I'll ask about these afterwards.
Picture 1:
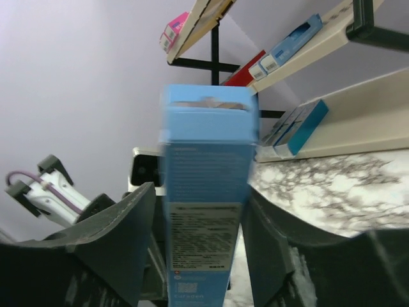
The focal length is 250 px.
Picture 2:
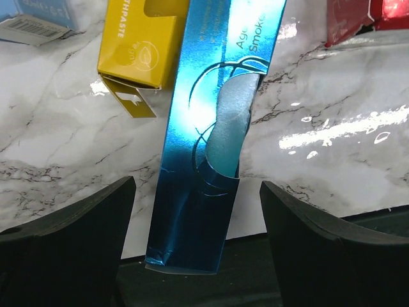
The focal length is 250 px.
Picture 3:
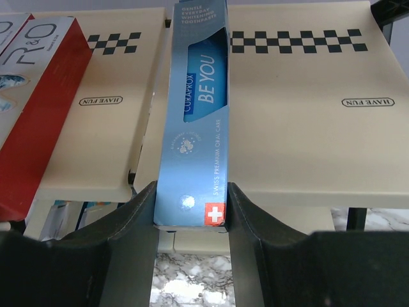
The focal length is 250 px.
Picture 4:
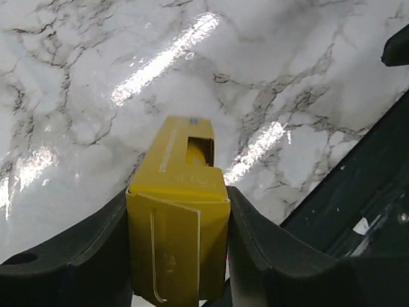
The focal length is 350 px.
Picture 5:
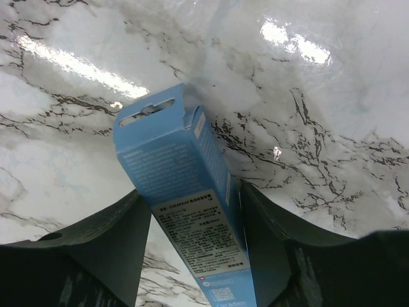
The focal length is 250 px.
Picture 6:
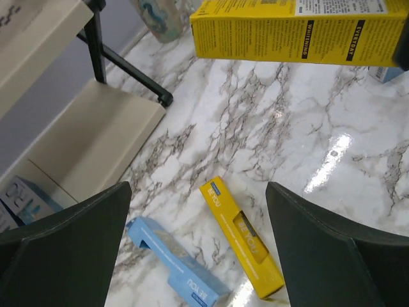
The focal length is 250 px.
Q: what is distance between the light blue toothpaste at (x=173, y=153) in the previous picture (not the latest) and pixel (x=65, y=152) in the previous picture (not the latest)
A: 0.085 metres
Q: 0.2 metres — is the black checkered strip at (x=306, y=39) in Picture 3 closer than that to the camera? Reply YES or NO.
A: NO
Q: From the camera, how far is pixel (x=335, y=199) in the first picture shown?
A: 0.451 metres
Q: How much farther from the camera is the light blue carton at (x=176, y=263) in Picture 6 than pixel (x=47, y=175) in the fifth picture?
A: 0.154 metres
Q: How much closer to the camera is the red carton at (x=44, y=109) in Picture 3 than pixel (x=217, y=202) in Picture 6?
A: 0.144 metres
